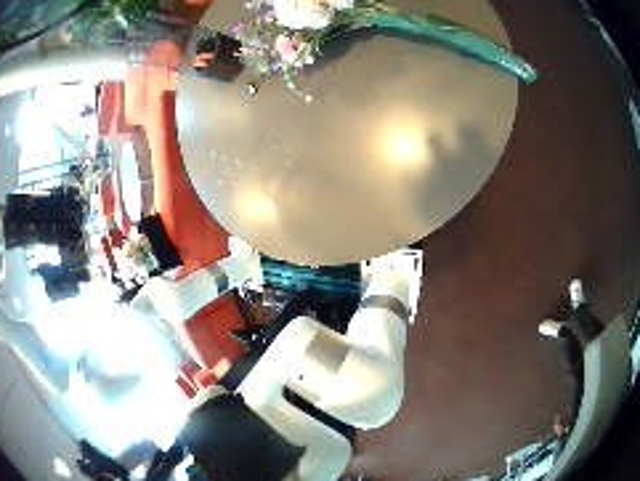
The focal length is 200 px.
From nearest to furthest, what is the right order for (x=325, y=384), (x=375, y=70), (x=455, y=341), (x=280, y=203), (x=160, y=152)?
(x=325, y=384) → (x=375, y=70) → (x=280, y=203) → (x=160, y=152) → (x=455, y=341)

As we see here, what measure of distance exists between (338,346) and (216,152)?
0.536 metres

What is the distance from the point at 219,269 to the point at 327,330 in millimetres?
404

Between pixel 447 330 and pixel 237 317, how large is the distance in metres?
1.821

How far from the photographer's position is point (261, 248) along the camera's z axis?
1.636 ft

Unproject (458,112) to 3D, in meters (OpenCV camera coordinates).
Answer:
(0.220, -0.191, 0.241)

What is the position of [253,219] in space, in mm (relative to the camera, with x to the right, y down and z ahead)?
(-165, -53, 481)

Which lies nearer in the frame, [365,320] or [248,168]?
[365,320]

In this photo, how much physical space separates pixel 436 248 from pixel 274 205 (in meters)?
0.960

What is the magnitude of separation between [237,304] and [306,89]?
6.507 feet

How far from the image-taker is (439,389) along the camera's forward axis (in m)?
1.239

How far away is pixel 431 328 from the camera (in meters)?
1.162

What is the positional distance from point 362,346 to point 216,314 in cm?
183.5

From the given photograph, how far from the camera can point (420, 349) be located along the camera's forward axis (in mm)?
1233

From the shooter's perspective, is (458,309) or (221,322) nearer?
(458,309)

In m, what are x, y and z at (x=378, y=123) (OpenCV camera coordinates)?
(0.102, -0.193, 0.301)

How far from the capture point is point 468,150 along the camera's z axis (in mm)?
253

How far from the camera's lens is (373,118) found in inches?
11.84

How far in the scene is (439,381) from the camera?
4.022 feet

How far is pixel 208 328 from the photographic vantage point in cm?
158.8

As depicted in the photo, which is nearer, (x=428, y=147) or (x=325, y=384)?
(x=325, y=384)

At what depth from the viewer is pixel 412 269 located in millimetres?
414

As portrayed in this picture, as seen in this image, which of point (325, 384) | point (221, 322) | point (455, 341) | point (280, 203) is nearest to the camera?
point (325, 384)
